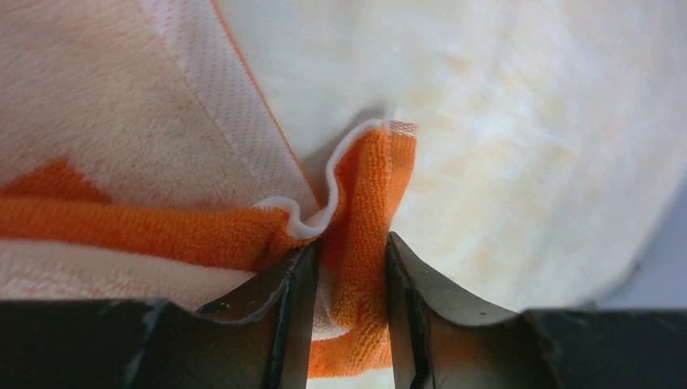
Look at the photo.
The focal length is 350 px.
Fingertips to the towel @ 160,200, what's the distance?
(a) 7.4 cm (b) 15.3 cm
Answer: a
